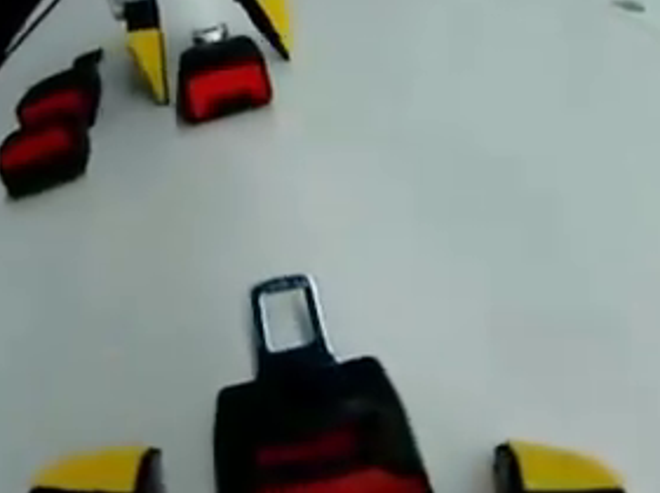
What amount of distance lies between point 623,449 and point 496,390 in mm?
45

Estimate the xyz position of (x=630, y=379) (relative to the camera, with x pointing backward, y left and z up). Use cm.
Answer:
(-13.4, -9.7, -4.3)

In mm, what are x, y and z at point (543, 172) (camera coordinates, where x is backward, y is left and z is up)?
(-209, -97, 33)

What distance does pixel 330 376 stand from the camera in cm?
12.3

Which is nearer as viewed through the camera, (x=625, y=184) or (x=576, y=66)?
(x=625, y=184)

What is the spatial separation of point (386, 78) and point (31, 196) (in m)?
0.215

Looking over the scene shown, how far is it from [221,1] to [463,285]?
404 millimetres

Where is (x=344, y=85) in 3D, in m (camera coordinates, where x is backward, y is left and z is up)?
(-0.280, -0.009, 0.094)

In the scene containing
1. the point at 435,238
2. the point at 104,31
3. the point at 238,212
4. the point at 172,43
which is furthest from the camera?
the point at 104,31

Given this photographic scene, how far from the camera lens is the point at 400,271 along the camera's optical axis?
177 mm

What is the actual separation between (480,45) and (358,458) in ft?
0.967

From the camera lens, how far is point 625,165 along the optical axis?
0.684ft

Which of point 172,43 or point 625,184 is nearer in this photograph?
point 625,184

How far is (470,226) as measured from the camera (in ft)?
0.621

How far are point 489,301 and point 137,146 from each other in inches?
7.90

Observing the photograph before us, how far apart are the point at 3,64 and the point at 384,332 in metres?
0.514

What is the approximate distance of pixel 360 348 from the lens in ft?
0.510

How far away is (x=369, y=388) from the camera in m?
0.118

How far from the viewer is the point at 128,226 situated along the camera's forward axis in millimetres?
209

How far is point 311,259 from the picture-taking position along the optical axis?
0.609 ft

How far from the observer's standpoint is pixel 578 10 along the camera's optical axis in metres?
0.363

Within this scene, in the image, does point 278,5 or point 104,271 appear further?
point 278,5

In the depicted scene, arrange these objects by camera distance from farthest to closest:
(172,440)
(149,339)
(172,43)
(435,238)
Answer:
(172,43) → (435,238) → (149,339) → (172,440)
